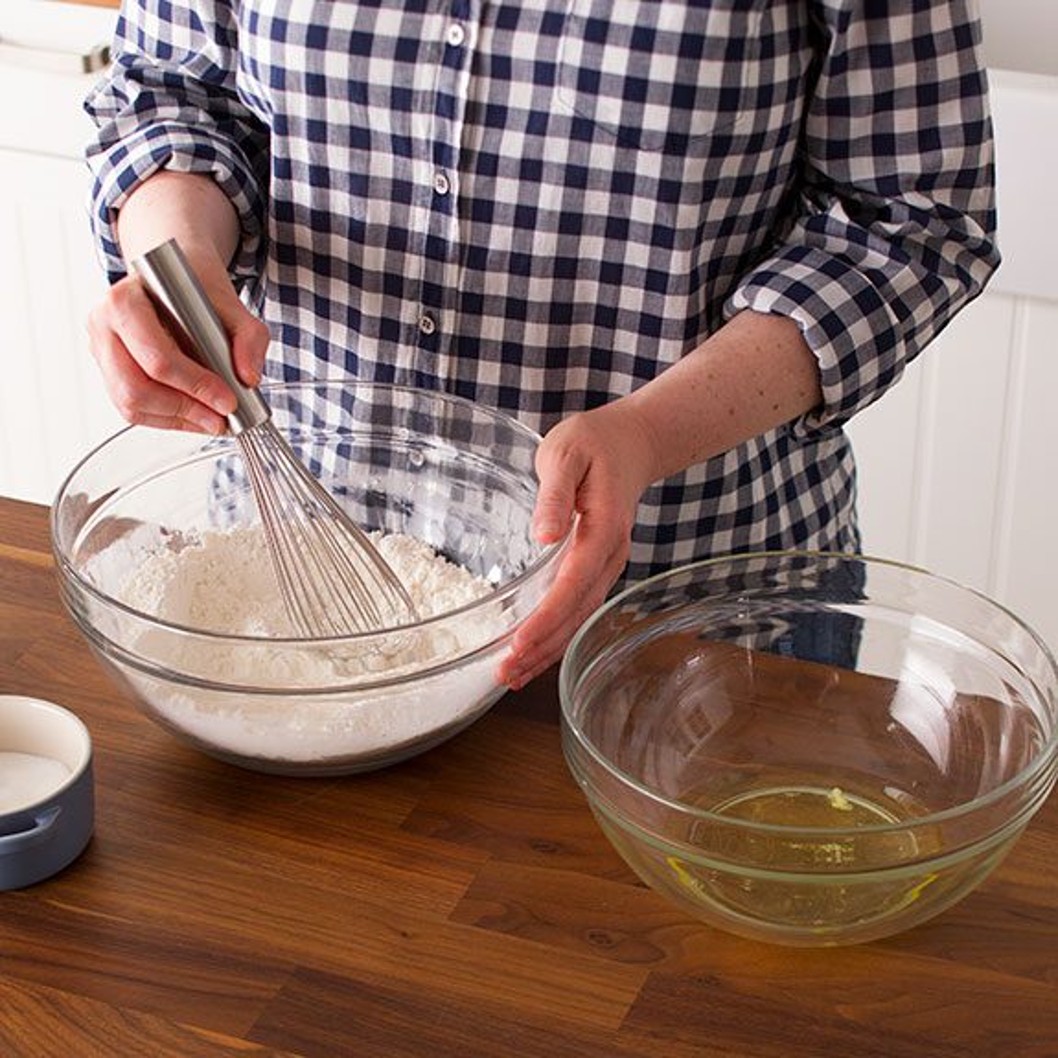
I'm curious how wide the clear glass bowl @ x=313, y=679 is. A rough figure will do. Somewhere near 25 centimeters.
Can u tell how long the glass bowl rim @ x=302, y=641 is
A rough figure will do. Looks like 25 centimeters.
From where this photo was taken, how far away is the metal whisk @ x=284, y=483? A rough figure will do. Depth: 138 centimeters.
